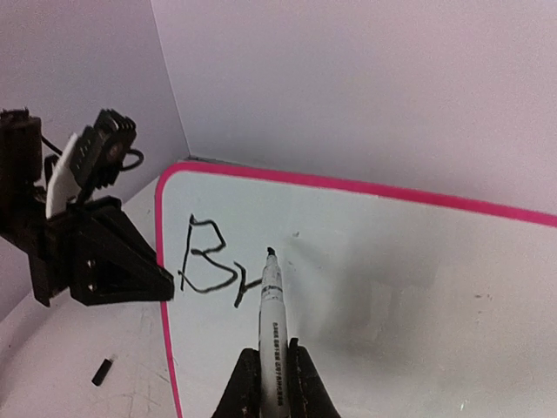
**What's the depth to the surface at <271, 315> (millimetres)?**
98

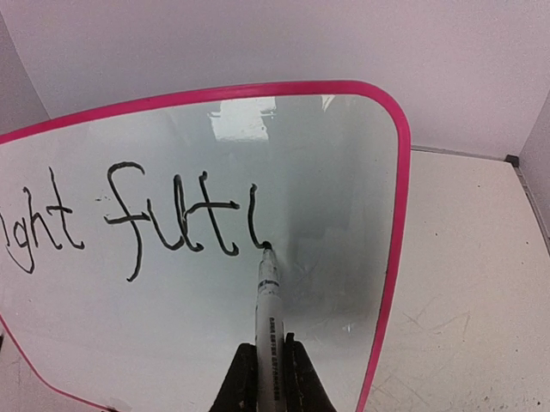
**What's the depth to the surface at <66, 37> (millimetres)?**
471

